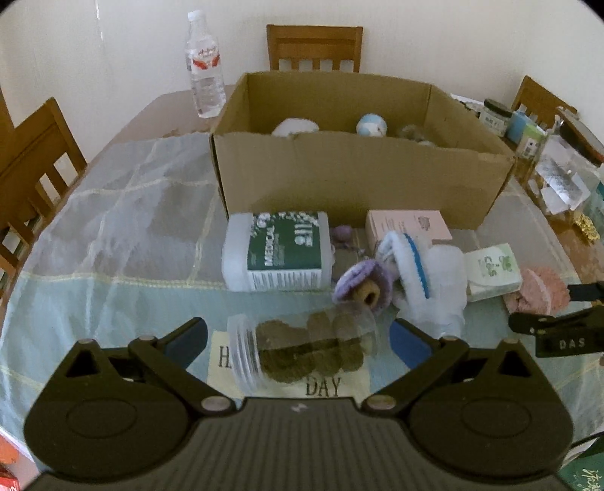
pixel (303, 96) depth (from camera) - 35.5 centimetres
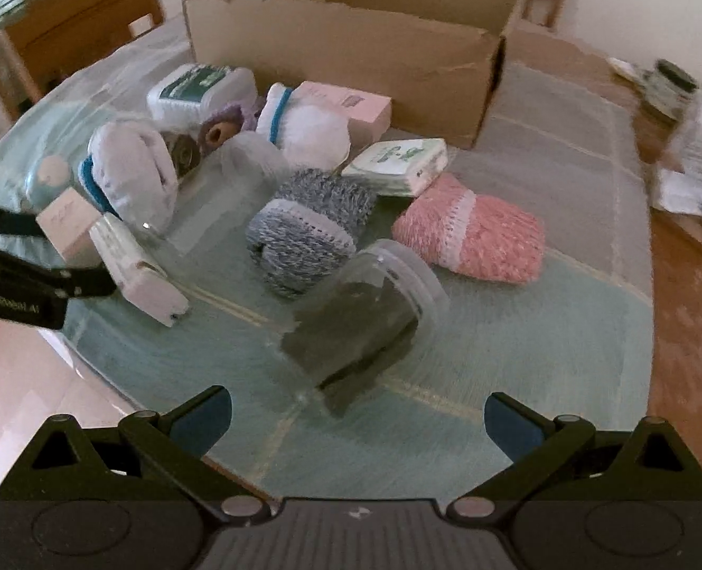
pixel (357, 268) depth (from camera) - 17.8 centimetres
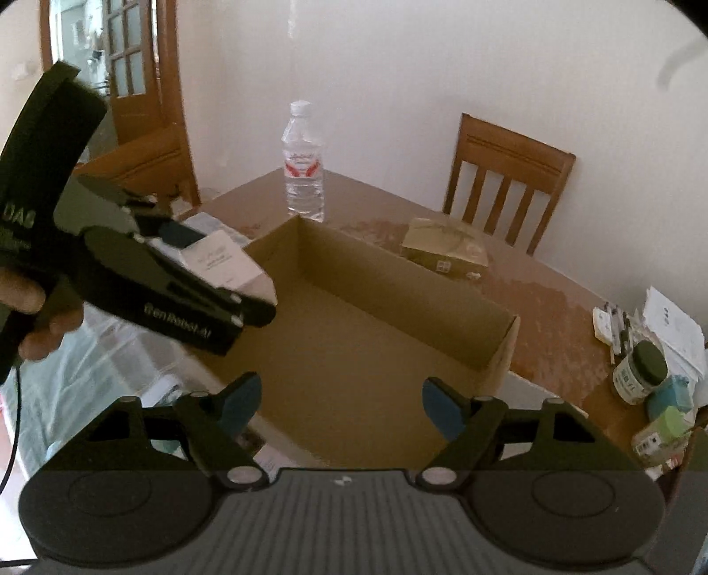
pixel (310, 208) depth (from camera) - 52.4 centimetres
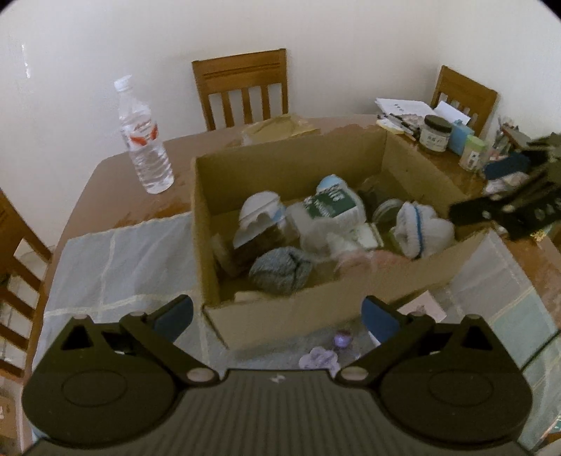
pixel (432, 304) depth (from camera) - 24.0 centimetres
